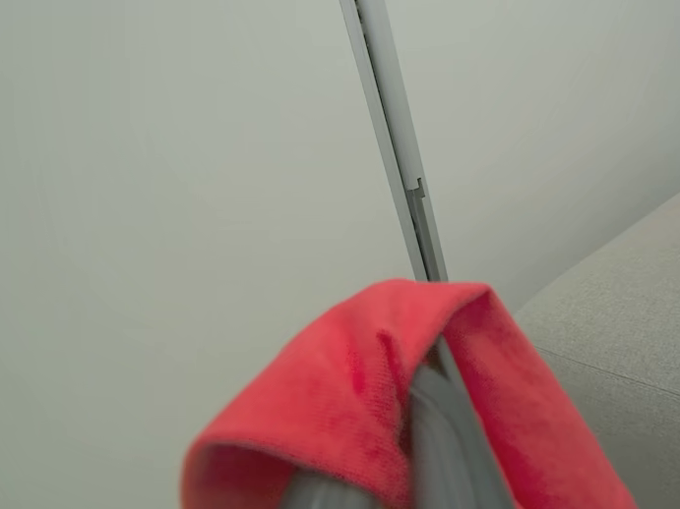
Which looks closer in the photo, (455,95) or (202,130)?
(202,130)

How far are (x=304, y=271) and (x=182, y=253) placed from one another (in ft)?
0.551

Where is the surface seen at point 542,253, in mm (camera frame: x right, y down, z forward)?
(438, -4, 988)

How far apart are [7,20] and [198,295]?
340 millimetres

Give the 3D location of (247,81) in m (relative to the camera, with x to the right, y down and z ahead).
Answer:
(-0.114, -0.220, 0.635)

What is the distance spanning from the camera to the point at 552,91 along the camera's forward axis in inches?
36.87

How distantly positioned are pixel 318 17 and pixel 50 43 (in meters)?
0.320

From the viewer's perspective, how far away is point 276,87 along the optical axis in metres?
0.654

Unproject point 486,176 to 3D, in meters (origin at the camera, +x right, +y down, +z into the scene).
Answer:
(0.274, -0.147, 0.872)

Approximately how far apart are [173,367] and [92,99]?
1.049 ft

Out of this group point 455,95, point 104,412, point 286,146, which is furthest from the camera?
point 455,95

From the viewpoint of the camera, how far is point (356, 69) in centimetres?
71.0

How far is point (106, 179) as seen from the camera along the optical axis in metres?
0.567

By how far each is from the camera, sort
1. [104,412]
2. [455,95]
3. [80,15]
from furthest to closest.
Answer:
[455,95], [104,412], [80,15]

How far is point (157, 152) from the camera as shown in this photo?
59.1 centimetres

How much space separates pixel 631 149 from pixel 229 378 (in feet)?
3.523

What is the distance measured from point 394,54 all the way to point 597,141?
59.2 centimetres

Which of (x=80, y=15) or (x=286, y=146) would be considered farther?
(x=286, y=146)

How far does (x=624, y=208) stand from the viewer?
1141 millimetres

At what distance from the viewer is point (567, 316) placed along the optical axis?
0.541 metres

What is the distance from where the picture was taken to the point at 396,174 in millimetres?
773

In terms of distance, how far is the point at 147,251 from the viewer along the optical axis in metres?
0.596

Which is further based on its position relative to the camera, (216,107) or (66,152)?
(216,107)
